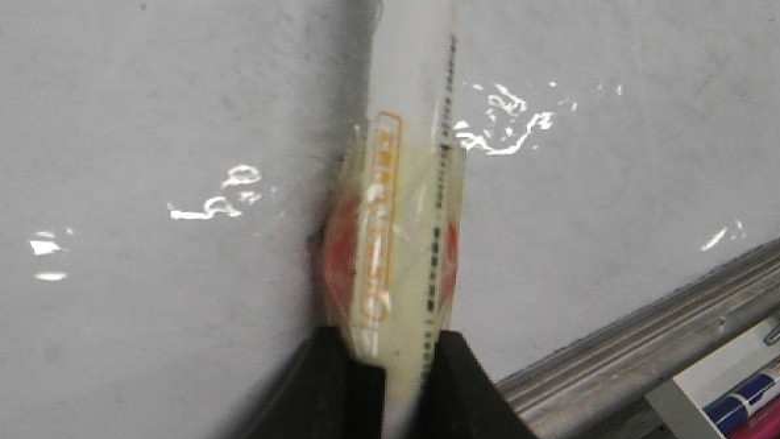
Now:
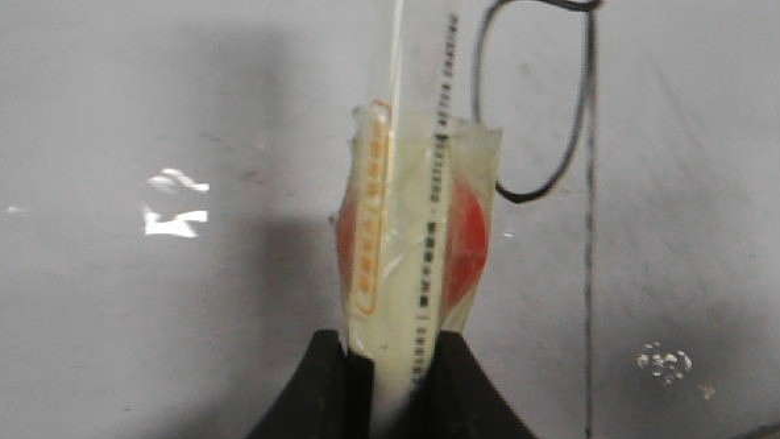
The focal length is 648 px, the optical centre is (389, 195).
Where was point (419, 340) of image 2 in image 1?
moved
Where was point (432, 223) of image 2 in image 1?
moved
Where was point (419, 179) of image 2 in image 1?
moved
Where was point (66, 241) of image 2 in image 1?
out of view
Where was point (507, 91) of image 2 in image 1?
out of view
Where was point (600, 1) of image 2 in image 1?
out of view
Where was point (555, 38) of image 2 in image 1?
out of view
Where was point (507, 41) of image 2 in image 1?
out of view
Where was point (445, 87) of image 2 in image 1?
moved
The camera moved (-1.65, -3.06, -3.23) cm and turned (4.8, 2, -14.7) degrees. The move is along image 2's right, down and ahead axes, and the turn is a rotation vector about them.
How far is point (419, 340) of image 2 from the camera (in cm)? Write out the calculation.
Match in image 1: it moved, so can't triangulate
Estimated depth: about 10.2 cm
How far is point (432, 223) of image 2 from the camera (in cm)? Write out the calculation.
Match in image 1: it moved, so can't triangulate
Estimated depth: about 10.1 cm
